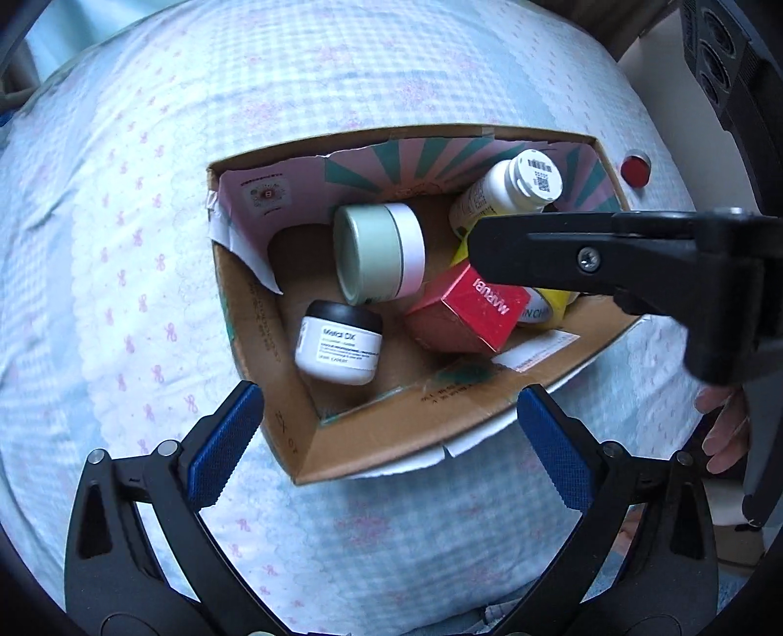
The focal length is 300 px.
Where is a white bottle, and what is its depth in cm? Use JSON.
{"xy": [523, 184], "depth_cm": 16.1}
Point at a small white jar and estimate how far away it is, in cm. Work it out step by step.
Location: (338, 347)
Opposite edges: (299, 336), (379, 351)
Apparent size = sqrt((379 - 299)^2 + (351 - 336)^2) = 81 px
Physical size ≈ 4.8 cm
Distance from the camera = focal length * physical size / apparent size = 300 * 4.8 / 81 = 17.8 cm
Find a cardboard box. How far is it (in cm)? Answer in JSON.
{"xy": [324, 431], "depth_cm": 17.5}
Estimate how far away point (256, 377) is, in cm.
12.4
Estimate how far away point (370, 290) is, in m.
0.178
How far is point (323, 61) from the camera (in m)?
0.244
